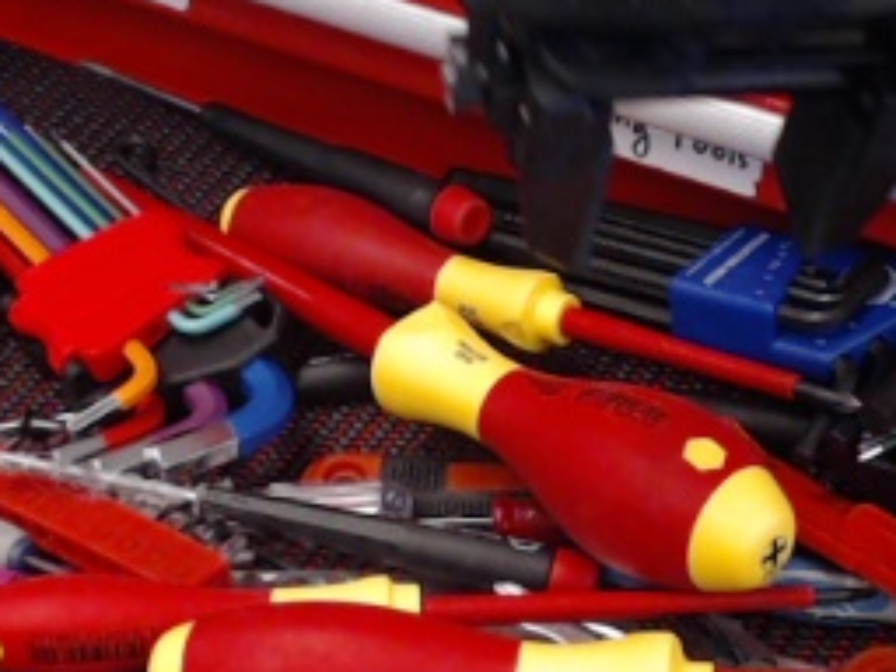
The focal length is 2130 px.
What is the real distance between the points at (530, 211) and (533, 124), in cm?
2.6
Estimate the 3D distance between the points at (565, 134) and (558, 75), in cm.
1.0
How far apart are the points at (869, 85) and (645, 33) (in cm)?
4.4
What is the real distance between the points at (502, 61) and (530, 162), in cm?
1.8
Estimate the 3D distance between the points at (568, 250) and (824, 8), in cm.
7.0
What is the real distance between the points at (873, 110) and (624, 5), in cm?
5.9
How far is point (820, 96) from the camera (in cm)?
40.7
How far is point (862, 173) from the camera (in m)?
0.391
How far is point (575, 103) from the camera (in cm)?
35.6
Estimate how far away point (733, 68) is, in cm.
37.0
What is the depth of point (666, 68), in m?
0.366
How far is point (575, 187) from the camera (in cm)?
37.6
